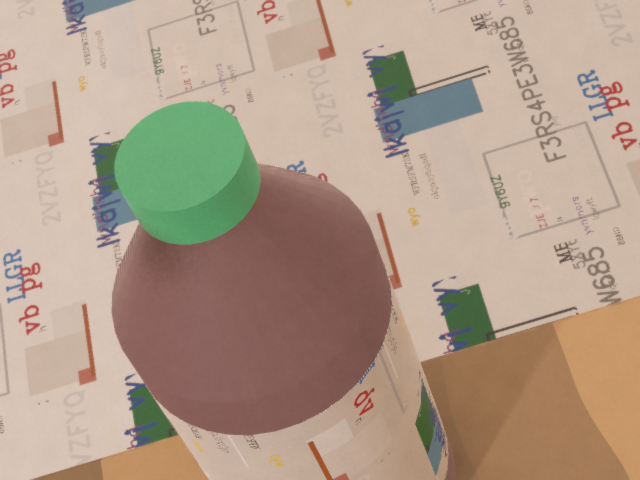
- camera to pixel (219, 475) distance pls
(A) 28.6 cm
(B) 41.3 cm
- (B) 41.3 cm
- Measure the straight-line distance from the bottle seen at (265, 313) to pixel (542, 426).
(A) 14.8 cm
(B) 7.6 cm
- (A) 14.8 cm
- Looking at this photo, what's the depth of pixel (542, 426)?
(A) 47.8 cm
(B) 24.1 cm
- (A) 47.8 cm
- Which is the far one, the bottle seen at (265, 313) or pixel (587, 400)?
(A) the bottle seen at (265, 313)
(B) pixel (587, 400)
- (B) pixel (587, 400)
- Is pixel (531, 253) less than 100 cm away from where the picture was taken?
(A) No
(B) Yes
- (A) No
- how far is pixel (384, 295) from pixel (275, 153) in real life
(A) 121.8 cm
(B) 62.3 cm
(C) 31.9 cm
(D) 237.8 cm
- (A) 121.8 cm
